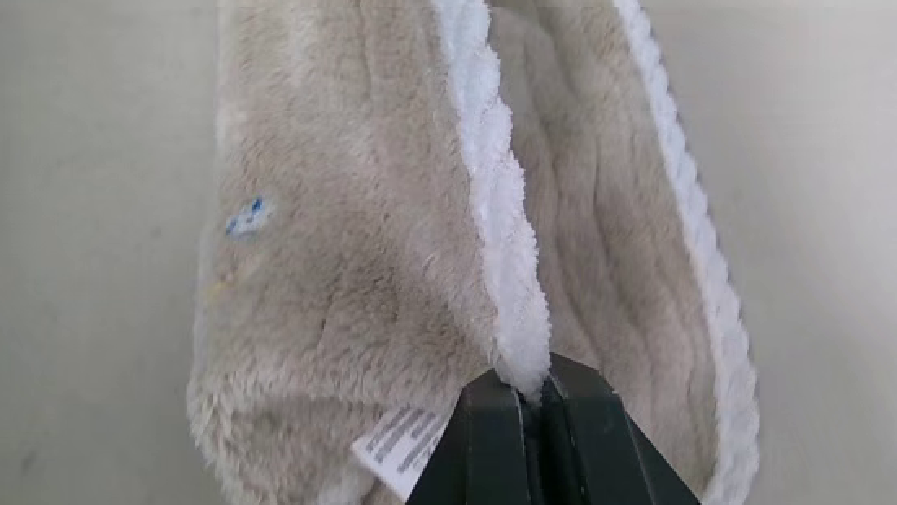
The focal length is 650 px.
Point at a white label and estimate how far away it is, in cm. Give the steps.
Location: (396, 450)
Edge pixels: (376, 477), (415, 408)
Size in the image = sqrt((415 - 376)^2 + (477 - 408)^2) = 79 px
Physical size ≈ 1.3 cm
Depth = focal length * physical size / size in the image = 650 * 1.3 / 79 = 10.7 cm
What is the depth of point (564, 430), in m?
0.072
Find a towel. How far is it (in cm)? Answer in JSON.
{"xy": [461, 194], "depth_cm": 9.9}
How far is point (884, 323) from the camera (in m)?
0.157
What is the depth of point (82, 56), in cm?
16.2
